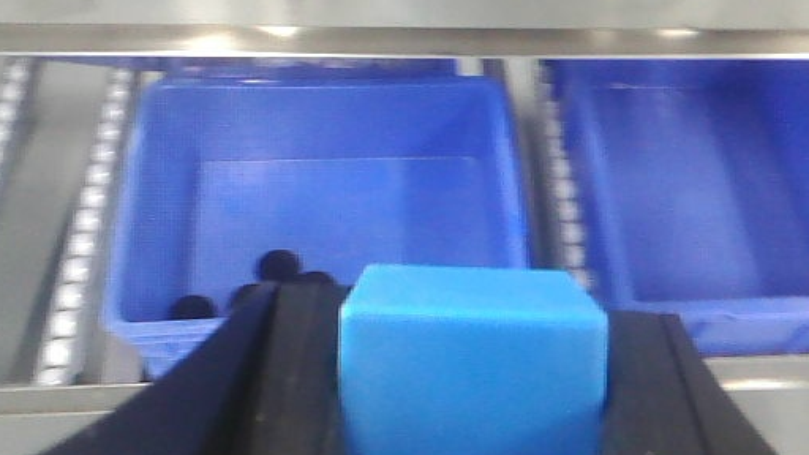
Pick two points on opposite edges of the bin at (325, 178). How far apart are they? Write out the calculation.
Physical size: about 46.8 cm
Endpoints: (112, 242), (511, 124)
Size in pixels = sqrt((511 - 112)^2 + (242 - 124)^2) = 416 px
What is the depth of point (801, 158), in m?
1.01
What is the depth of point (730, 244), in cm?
94.1
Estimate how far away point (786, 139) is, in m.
0.99
